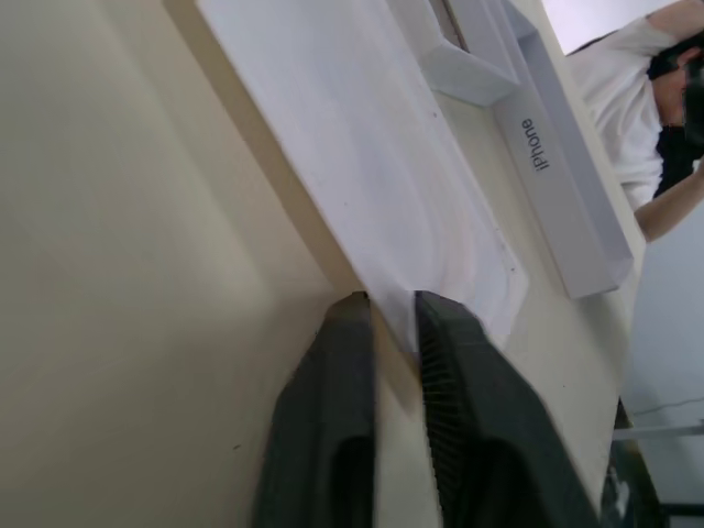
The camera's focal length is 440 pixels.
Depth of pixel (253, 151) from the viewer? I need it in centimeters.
9.6
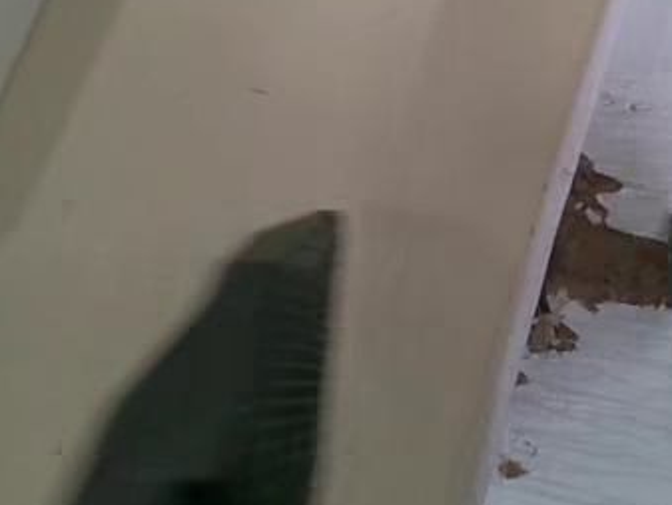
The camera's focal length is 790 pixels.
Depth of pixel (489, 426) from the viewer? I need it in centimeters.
11.1
